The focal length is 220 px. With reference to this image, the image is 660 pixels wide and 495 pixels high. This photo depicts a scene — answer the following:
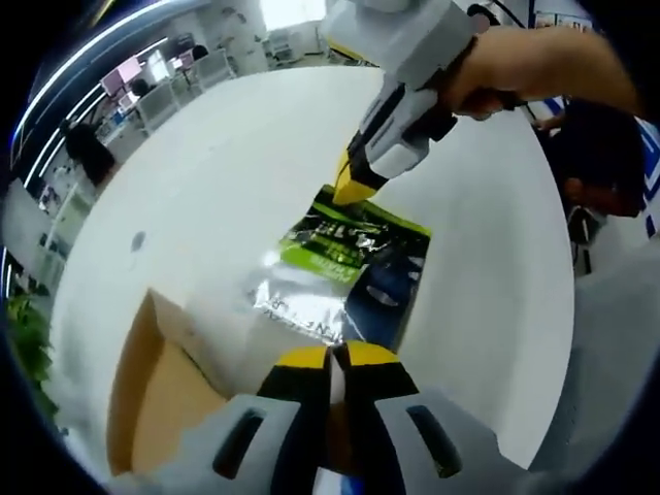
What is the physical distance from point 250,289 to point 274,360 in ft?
0.227

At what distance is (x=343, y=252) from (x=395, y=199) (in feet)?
0.271

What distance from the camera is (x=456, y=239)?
0.189m

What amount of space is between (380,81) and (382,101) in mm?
382

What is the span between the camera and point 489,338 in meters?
0.140

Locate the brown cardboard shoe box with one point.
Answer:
(145, 386)

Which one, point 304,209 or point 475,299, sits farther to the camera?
point 304,209

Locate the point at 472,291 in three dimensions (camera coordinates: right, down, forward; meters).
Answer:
(0.119, 0.040, 0.163)

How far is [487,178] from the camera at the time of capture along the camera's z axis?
0.224 metres

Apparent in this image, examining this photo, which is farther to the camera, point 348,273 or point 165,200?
point 165,200

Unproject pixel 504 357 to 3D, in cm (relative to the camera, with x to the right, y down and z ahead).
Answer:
(14.5, 9.6, 12.9)

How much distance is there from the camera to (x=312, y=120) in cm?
32.1

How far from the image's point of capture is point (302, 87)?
42.3 cm

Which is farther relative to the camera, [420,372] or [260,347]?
[260,347]

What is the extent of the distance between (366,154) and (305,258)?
0.336 feet

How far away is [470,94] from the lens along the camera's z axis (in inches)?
3.64

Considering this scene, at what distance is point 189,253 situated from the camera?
21.6 centimetres

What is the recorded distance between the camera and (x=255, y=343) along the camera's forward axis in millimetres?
162
